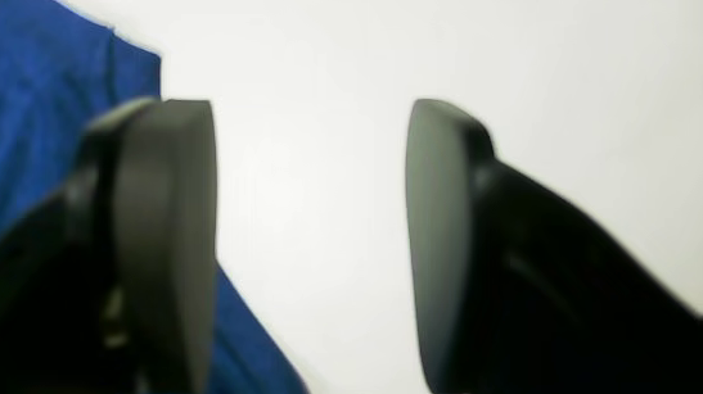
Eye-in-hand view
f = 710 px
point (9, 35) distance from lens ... 283 millimetres
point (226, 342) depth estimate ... 239 millimetres
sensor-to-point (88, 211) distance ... 83 millimetres
